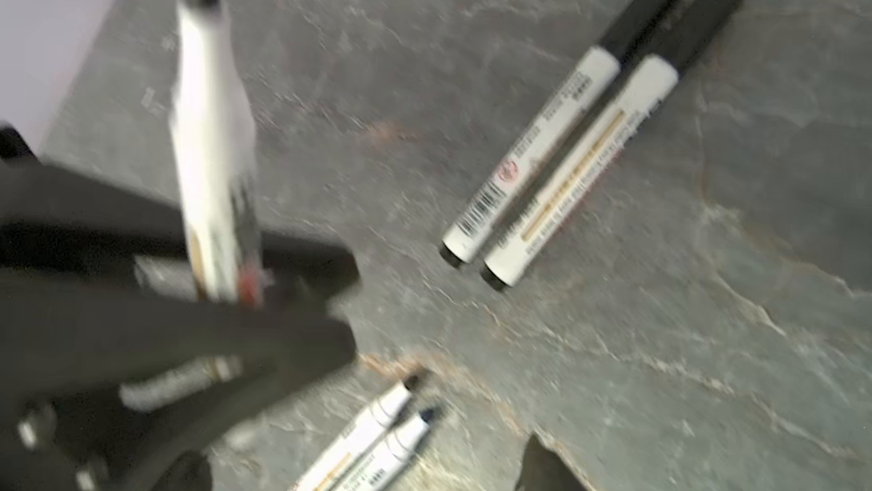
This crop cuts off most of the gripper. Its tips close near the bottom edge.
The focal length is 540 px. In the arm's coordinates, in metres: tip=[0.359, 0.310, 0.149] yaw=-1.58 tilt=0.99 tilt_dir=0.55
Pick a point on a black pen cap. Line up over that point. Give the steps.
Black pen cap: pixel (653, 0)
Spot straight below the gripper: (595, 420)
Error right in the image ~ 0.044 m
Error up in the image ~ 0.142 m
Image right, in the arm's axes = (cos(yaw), sin(yaw)) = (cos(-1.58), sin(-1.58)) = (-0.009, -1.000)
Image up, in the arm's axes = (-sin(yaw), cos(yaw)) = (1.000, -0.009)
Move = error right * image right + error up * image up = 0.044 * (-0.009, -1.000) + 0.142 * (1.000, -0.009) = (0.142, -0.045) m
Goal = tip + move = (0.359, 0.310) + (0.142, -0.045) = (0.501, 0.265) m
Length of the move = sqrt(0.142**2 + (-0.045)**2) = 0.149 m
Already lined up (within 0.02 m)? 0.149 >= 0.02, so no
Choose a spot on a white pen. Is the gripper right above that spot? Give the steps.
White pen: pixel (376, 469)
Spot straight below the gripper: (595, 420)
Error right in the image ~ -0.092 m
Error up in the image ~ -0.023 m
Image right, in the arm's axes = (cos(yaw), sin(yaw)) = (cos(-1.58), sin(-1.58)) = (-0.009, -1.000)
Image up, in the arm's axes = (-sin(yaw), cos(yaw)) = (1.000, -0.009)
Move = error right * image right + error up * image up = -0.092 * (-0.009, -1.000) + (-0.023) * (1.000, -0.009) = (-0.022, 0.092) m
Goal = tip + move = (0.359, 0.310) + (-0.022, 0.092) = (0.337, 0.402) m
Length of the move = sqrt((-0.022)**2 + 0.092**2) = 0.095 m
Lined up (within 0.02 m)? 0.095 >= 0.02, so no
